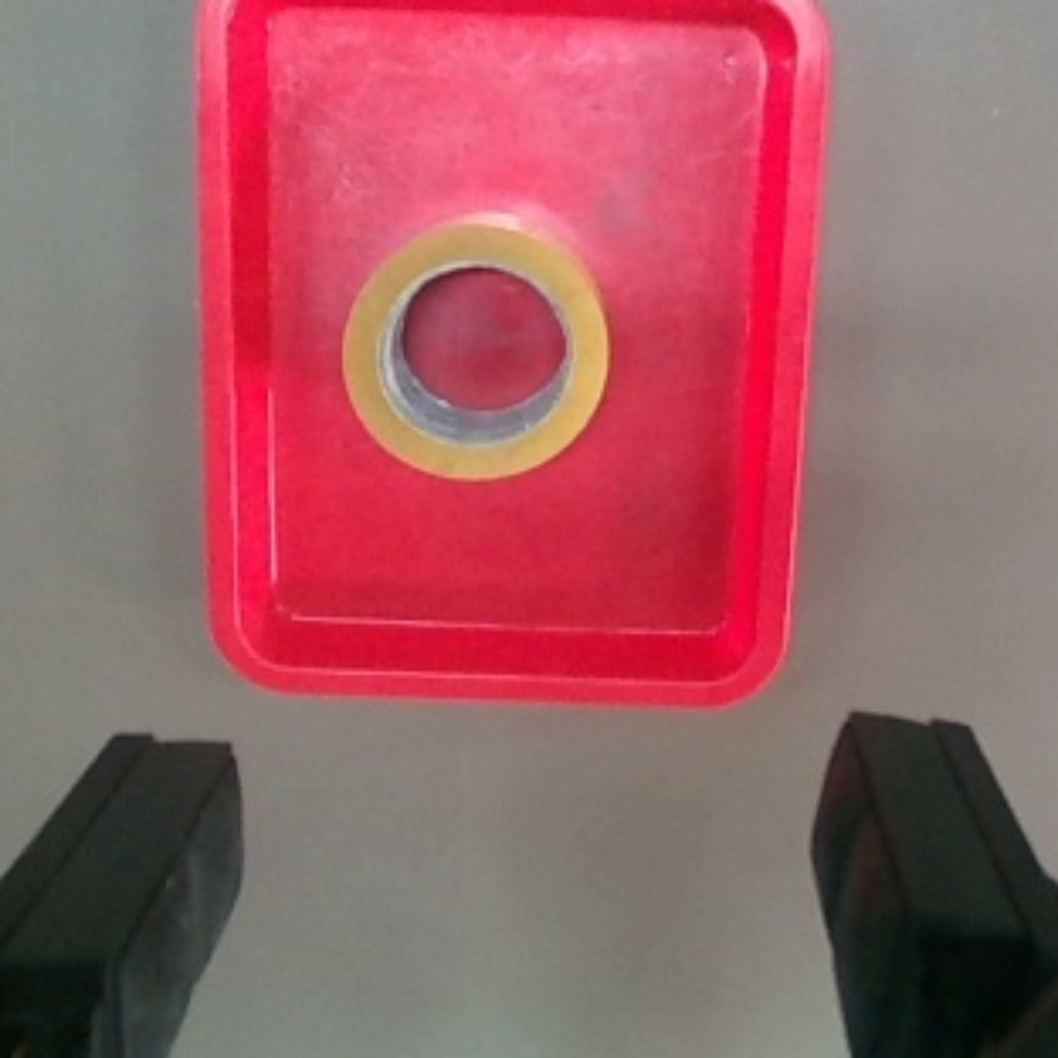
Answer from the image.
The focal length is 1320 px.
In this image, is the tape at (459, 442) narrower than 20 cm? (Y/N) Y
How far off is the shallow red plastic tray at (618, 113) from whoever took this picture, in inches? 22.9 in
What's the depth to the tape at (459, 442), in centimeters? 56.5 cm
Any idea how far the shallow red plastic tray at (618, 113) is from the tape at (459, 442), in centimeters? 16.0 cm
